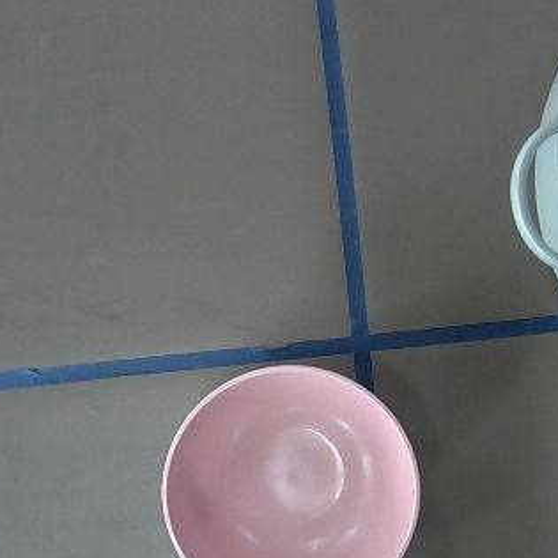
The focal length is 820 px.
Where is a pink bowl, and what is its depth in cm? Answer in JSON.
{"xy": [291, 477], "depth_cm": 47.1}
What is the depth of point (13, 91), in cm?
45.5
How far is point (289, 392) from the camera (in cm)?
44.5
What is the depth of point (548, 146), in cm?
38.2
